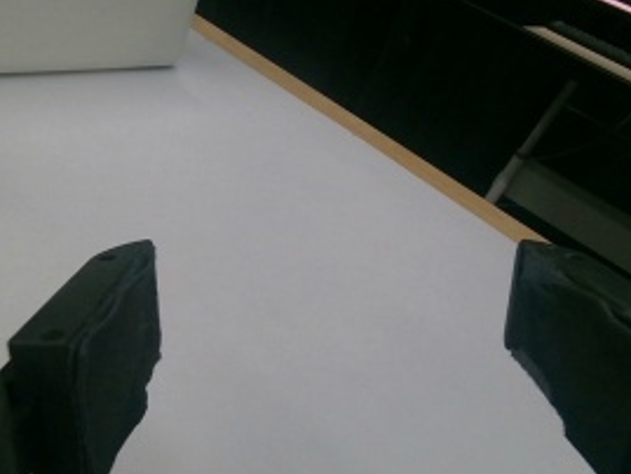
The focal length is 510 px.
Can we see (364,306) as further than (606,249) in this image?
No

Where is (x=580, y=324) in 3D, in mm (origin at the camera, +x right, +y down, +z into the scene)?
(43, 14, 85)

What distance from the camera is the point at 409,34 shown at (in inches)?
61.70

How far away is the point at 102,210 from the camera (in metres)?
0.27

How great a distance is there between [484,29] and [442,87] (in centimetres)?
101.0

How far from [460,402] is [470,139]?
6.467ft

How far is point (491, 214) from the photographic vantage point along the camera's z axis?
507mm

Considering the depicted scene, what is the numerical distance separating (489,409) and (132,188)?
0.23 meters

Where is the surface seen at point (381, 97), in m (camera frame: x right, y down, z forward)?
(0.218, -0.469, 1.731)

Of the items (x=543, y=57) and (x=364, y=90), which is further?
(x=364, y=90)

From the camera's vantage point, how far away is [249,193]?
0.33 m

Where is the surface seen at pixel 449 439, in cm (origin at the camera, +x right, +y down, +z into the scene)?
(6.1, 9.3, 23.6)

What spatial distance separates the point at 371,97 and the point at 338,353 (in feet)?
4.86

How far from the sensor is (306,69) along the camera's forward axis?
1654 millimetres

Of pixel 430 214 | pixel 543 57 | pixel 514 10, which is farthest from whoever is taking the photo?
pixel 514 10

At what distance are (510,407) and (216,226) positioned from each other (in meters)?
0.19

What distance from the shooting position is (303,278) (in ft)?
0.94

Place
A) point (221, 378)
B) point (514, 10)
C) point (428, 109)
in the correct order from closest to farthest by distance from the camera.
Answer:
point (221, 378) → point (514, 10) → point (428, 109)

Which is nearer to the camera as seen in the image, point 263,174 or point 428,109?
point 263,174

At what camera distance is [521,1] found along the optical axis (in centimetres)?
156.1

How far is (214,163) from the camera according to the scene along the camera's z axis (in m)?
0.35

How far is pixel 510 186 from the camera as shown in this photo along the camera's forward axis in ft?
5.76

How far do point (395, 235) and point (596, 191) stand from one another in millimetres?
1701
